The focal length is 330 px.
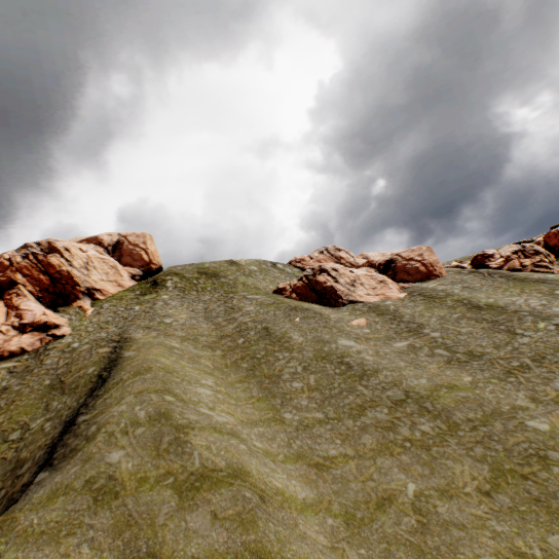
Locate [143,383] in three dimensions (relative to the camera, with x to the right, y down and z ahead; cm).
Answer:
(-868, 670, 2101)

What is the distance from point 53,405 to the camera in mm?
26325

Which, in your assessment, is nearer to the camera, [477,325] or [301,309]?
[477,325]

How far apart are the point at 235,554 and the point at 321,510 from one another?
4534 mm

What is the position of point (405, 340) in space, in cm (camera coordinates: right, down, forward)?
(1201, 588, 3120)

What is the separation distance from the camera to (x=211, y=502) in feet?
42.9

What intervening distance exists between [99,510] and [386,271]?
45728 mm

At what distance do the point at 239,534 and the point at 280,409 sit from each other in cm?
1044

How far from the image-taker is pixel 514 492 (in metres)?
15.0

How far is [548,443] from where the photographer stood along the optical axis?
17.2 meters

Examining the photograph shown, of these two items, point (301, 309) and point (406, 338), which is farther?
point (301, 309)

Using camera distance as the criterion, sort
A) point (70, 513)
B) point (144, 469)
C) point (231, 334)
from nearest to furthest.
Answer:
point (70, 513)
point (144, 469)
point (231, 334)

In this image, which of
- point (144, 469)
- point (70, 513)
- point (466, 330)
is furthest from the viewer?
point (466, 330)

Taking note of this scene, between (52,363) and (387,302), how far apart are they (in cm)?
3816

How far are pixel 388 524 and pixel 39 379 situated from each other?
32.6 m

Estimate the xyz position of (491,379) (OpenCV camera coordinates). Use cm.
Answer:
(1510, 717, 2321)

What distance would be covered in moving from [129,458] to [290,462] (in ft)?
25.7

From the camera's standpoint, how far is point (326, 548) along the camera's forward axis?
1258cm

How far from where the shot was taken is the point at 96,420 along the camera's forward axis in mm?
18554

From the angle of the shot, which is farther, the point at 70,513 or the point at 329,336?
the point at 329,336

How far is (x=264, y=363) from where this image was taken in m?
28.8

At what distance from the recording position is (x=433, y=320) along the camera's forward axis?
111 ft

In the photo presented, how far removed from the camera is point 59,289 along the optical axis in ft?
152
